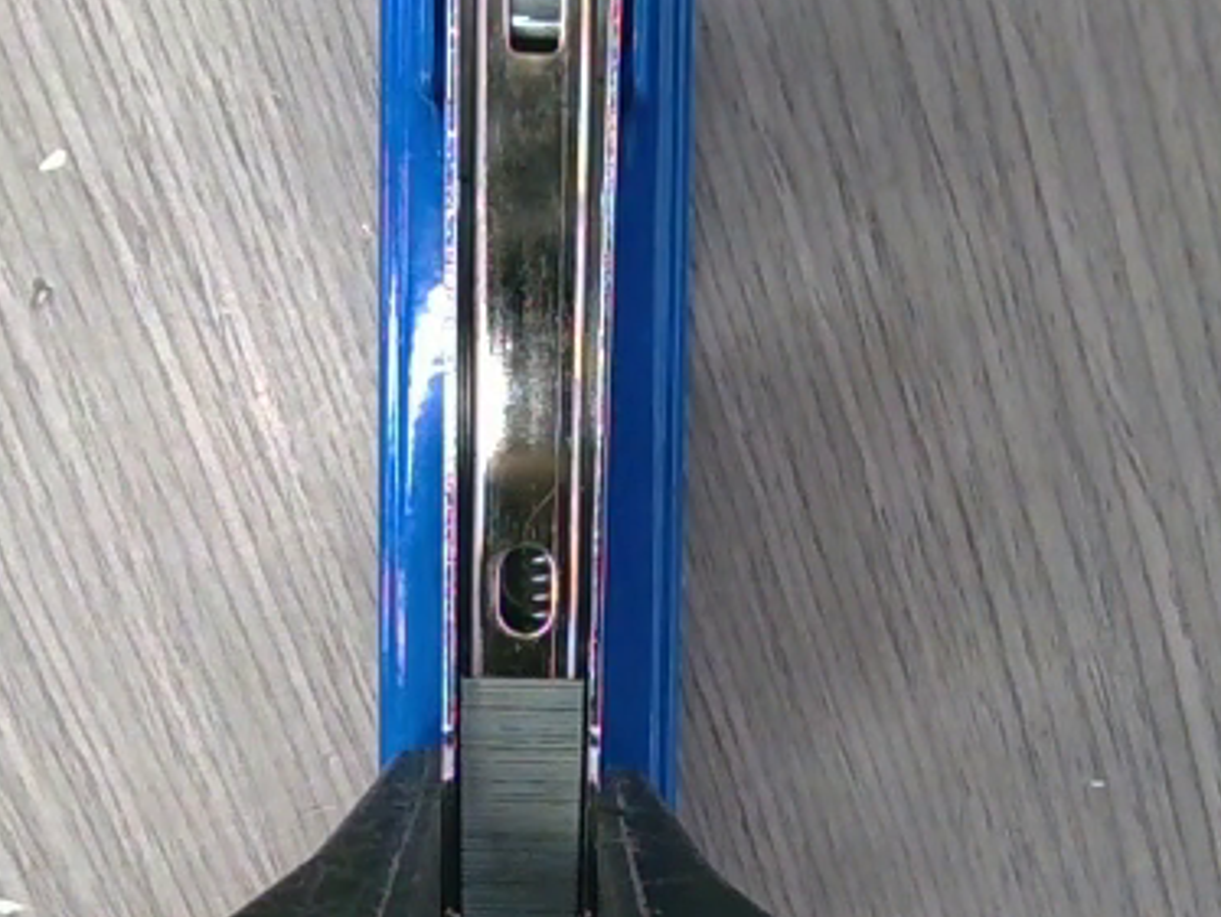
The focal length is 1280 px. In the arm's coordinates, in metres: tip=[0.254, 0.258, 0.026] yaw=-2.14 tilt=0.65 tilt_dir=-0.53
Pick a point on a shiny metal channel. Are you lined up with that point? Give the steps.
Shiny metal channel: at (533, 347)
Where the gripper would land if lowered vertically: (519, 792)
Gap right in the picture: about 0.001 m
Gap up in the picture: about 0.050 m
Picture right, in the arm's axes = (cos(yaw), sin(yaw)) = (cos(-2.14), sin(-2.14)) = (-0.539, -0.842)
Picture up, in the arm's axes = (-sin(yaw), cos(yaw)) = (0.842, -0.539)
Move = gap right * picture right + gap up * picture up = 0.001 * (-0.539, -0.842) + 0.050 * (0.842, -0.539) = (0.042, -0.028) m
Target = tip + move = (0.254, 0.258) + (0.042, -0.028) = (0.296, 0.230) m
Length of the move = sqrt(0.042^2 + (-0.028)^2) = 0.050 m
Lined up (within 0.02 m)? 0.050 >= 0.02, so no
